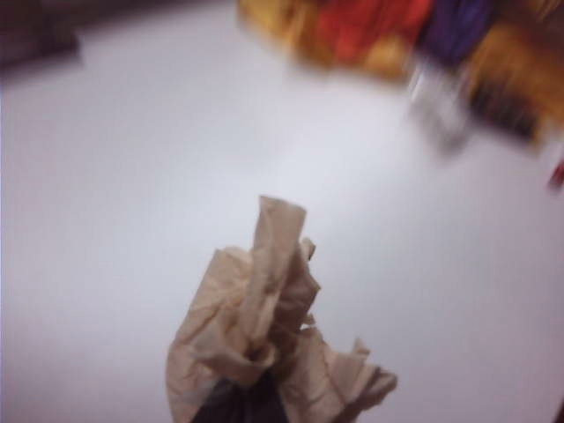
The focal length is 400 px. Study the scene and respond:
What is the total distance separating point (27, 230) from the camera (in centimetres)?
31.7

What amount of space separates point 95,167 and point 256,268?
31.0cm

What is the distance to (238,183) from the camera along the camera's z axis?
39.3 centimetres

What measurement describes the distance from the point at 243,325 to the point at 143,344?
0.748 ft

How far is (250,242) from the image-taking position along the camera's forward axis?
14.19 inches

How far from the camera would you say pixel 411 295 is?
0.372 m

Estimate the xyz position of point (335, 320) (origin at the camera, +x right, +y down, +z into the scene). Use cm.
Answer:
(3.9, 9.2, 34.1)

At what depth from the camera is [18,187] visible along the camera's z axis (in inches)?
13.18

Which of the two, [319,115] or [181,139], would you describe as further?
[319,115]

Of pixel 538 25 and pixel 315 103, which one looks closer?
pixel 315 103

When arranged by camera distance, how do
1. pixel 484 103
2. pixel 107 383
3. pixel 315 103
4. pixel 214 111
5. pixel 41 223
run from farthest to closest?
1. pixel 484 103
2. pixel 315 103
3. pixel 214 111
4. pixel 41 223
5. pixel 107 383

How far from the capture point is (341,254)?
378 mm

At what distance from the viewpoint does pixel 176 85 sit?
17.46 inches

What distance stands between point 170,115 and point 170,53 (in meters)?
0.100

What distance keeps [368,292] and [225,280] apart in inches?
10.64

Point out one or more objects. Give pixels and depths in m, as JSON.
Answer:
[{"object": "paper wad", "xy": [264, 335], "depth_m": 0.099}]

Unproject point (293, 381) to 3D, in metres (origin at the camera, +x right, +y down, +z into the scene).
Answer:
(0.001, 0.044, 0.105)

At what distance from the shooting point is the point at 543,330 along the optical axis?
387 mm
